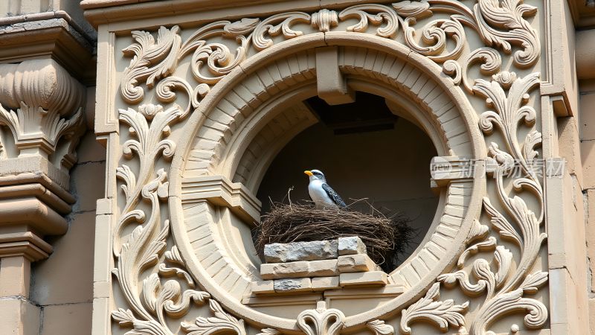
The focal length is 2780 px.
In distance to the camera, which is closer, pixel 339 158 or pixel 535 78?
pixel 535 78

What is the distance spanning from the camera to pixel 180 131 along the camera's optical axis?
16.2 m

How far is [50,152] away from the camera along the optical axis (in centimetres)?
1708

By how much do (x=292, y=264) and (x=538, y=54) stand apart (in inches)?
70.0

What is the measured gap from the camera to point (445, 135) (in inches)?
610

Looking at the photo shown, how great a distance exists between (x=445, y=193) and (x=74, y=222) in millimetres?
2826

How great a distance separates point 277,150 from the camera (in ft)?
56.6

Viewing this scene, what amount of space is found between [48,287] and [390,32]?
2.76 m

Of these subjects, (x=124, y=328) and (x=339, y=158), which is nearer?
(x=124, y=328)

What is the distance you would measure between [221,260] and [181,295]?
303 millimetres

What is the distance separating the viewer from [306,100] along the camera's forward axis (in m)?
17.1

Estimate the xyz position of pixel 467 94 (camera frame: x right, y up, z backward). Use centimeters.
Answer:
(94, 41, -1545)

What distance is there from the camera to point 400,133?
1820 centimetres

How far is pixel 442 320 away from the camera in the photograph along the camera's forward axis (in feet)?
47.9

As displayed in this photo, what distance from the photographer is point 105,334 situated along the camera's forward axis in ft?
50.7

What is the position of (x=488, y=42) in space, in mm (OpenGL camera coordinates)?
(1066, 696, -15539)

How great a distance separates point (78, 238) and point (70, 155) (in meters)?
0.56

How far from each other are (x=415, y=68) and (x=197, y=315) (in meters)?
1.89

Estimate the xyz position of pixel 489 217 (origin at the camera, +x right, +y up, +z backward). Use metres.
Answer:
(1.03, -0.27, -14.92)

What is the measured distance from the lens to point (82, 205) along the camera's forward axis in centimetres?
1727

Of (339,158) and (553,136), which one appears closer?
(553,136)
